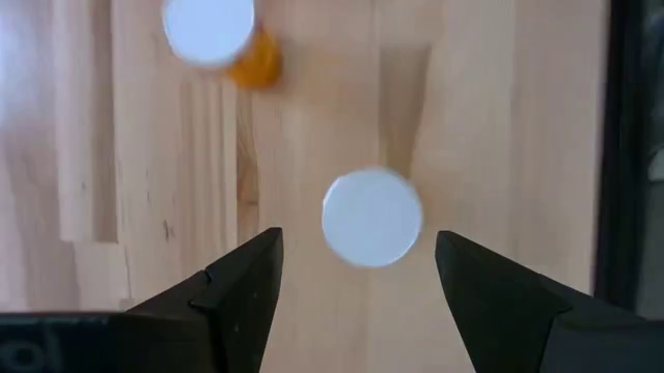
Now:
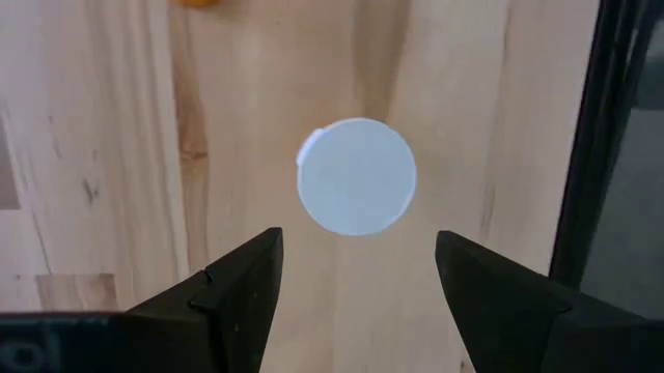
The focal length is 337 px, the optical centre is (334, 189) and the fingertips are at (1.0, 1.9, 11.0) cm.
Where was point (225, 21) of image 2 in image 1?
[279, 98]
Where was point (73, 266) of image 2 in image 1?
[147, 292]
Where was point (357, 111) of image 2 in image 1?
[382, 163]
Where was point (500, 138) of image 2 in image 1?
[519, 182]
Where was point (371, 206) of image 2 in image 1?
[383, 240]
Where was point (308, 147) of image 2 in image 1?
[330, 192]
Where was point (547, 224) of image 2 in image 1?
[580, 258]
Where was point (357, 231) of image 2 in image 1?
[373, 262]
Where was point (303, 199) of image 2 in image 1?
[325, 232]
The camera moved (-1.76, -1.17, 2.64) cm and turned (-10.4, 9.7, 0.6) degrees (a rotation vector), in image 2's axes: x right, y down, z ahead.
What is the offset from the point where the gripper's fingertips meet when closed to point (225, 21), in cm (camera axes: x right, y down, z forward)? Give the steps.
Same point in image 1: (279, 98)
Lens distortion: small, but the parallax is too slight for a reliable depth
Depth ~ 16.8 cm
Right of the camera = (x - centre x) * depth / focal length = (225 - 334) * 16.8 / 337 = -5.4 cm
Down from the camera = (y - centre y) * depth / focal length = (21 - 189) * 16.8 / 337 = -8.4 cm
Offset = (right, down, depth) - fingertips = (-5.4, -8.4, 16.8) - (1.0, 1.9, 11.0) = (-6.4, -10.3, 5.8) cm
Between the fingers? no
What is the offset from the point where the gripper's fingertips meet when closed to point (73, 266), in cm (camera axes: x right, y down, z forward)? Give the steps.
Same point in image 1: (147, 292)
Lens distortion: small
With the camera's turn undone = (147, 292) rotated by (10.4, -9.7, -0.6) degrees = (75, 238)
Parallax in y = 238 - 266 = -28 px
Pixels from centre = 238 - 189 = 49 px
Depth = (focal length * move down - pixels from centre * move ahead) / parallax = (337 * (-1.17) - 49 * 2.64) / (-28) = (-394.29 - 129.36) / (-28) = -523.65 / (-28) = 18.7 cm
Right of the camera ~ -14.7 cm
Down from the camera ~ 4.3 cm
Offset = (right, down, depth) - fingertips = (-14.7, 4.3, 18.7) - (1.0, 1.9, 11.0) = (-15.7, 2.4, 7.7) cm
Between the fingers? no
